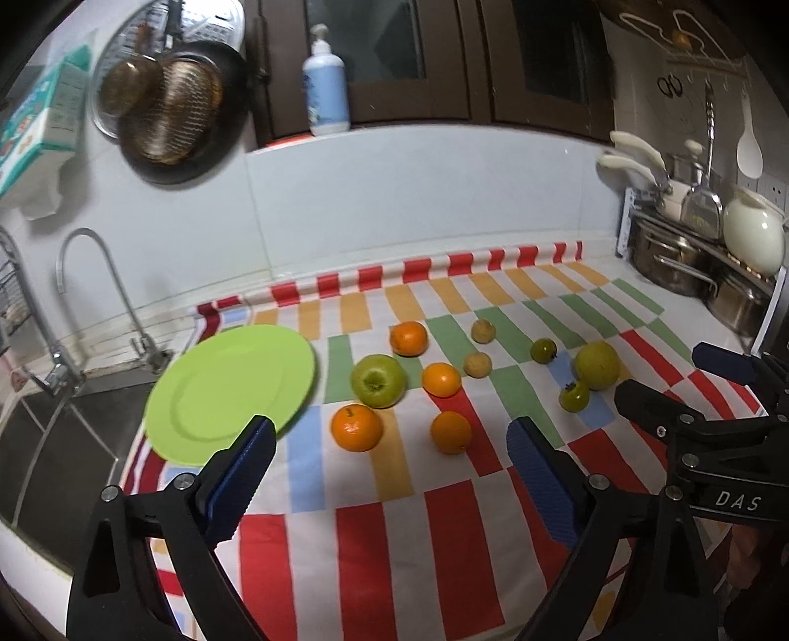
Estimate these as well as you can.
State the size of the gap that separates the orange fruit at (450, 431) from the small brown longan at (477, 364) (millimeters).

68 millimeters

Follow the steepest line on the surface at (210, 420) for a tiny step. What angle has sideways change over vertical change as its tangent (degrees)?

89°

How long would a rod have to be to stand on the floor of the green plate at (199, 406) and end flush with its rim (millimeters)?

15 millimeters

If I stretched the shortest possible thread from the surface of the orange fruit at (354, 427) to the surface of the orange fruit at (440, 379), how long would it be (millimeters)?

57 millimeters

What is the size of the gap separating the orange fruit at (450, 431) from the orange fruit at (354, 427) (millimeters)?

38 millimeters

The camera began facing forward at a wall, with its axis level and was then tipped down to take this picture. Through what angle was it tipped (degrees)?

33°

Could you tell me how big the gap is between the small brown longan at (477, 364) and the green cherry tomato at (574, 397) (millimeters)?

75 millimeters

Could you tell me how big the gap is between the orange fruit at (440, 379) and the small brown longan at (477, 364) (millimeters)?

22 millimeters

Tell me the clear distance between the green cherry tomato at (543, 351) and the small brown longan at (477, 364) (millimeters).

51 millimeters

